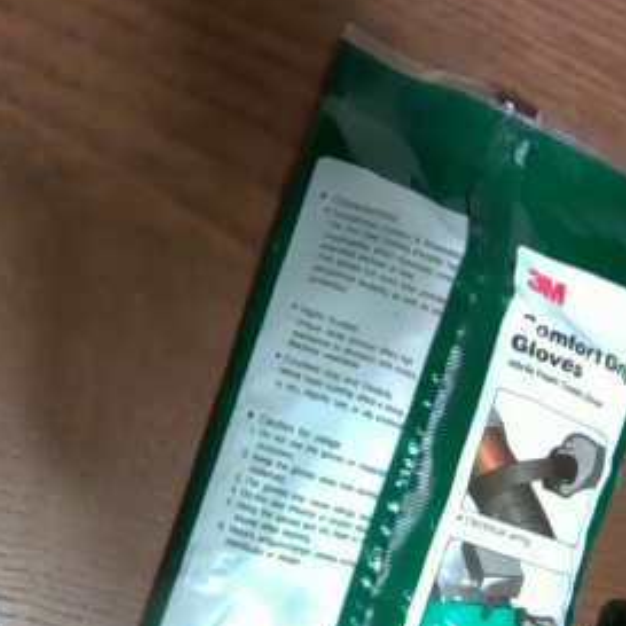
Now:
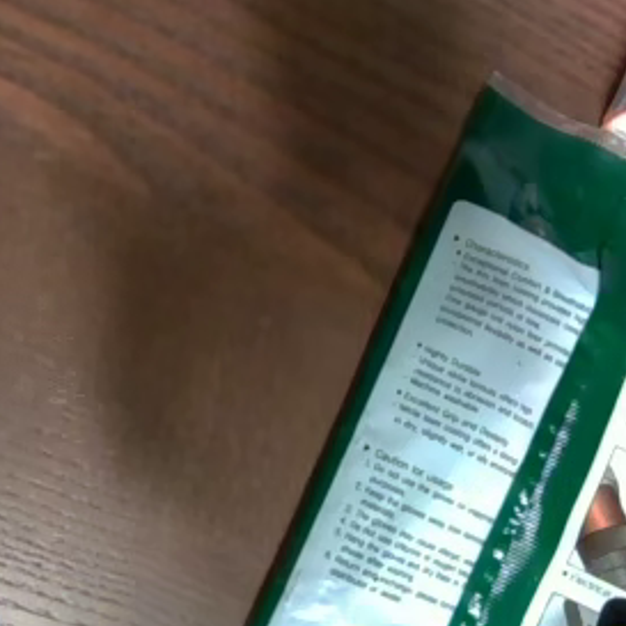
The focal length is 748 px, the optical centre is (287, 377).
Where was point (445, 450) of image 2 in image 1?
[330, 409]
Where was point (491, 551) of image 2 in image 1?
[386, 504]
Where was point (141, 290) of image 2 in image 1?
[1, 276]
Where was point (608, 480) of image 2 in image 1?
[494, 422]
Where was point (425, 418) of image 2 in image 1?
[306, 379]
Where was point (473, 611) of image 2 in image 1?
[374, 564]
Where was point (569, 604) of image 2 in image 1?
[467, 547]
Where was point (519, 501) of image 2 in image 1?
[408, 451]
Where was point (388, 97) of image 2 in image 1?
[242, 57]
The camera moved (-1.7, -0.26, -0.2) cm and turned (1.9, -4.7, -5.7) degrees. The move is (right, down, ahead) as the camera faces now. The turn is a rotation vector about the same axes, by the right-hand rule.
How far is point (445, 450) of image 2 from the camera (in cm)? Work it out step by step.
Match in image 1: (330, 409)
Lens distortion: small
Corrected for the turn = (330, 409) rotated by (-1.9, 4.7, 5.7) degrees = (387, 441)
Parallax in x = 387 − 445 = -58 px
Pixels from centre = 387 − 287 = 100 px
Depth = (focal length × move right − pixels from centre × move ahead) ÷ parallax = (748 × (-1.7) − 100 × (-0.2)) ÷ (-58) = (-1271.6 − (-20)) ÷ (-58) = -1251.6 ÷ (-58) = 21.6 cm
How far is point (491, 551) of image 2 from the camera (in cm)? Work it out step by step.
Match in image 1: (386, 504)
Lens distortion: small
Corrected for the turn = (386, 504) rotated by (-1.9, 4.7, 5.7) degrees = (435, 544)
Parallax in x = 435 − 491 = -56 px
Pixels from centre = 435 − 287 = 148 px
Depth = (focal length × move right − pixels from centre × move ahead) ÷ parallax = (748 × (-1.7) − 148 × (-0.2)) ÷ (-56) = (-1271.6 − (-29.6)) ÷ (-56) = -1242 ÷ (-56) = 22.2 cm
